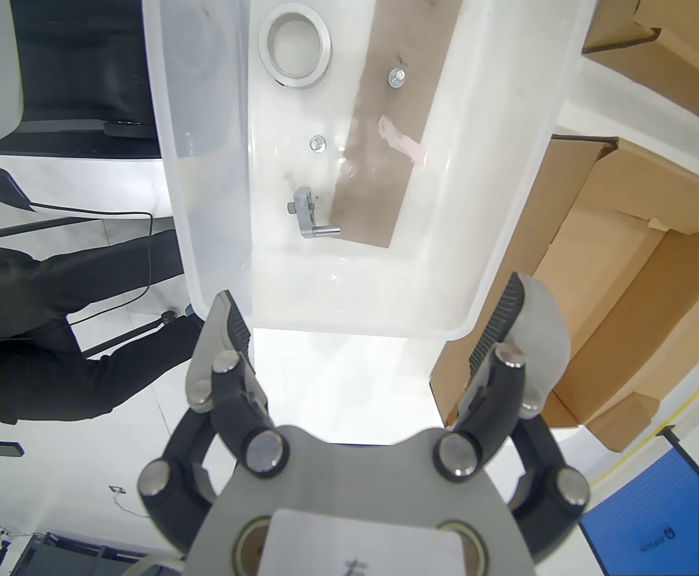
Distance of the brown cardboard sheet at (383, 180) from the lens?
I'd say 9 inches.
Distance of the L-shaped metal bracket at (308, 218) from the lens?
I'd say 9 inches.
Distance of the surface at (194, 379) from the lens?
I'd say 3 inches.
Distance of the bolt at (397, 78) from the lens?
I'd say 7 inches.
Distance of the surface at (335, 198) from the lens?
I'd say 9 inches.
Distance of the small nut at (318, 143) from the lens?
I'd say 8 inches.
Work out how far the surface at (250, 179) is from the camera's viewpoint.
9 inches from the camera.
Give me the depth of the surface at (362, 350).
I'd estimate 13 inches.
